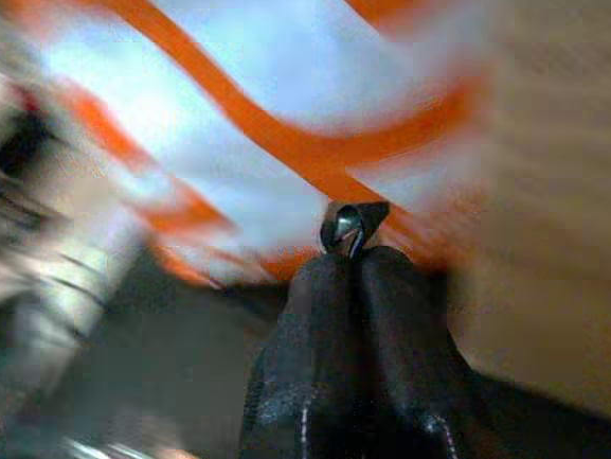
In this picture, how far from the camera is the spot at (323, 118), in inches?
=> 8.1 in
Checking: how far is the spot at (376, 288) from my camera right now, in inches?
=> 3.0 in
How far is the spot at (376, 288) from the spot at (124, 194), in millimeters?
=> 274 mm
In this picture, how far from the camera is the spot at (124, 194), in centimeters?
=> 30.7 cm
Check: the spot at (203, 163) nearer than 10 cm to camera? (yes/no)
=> no
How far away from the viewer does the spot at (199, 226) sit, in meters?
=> 0.301 m
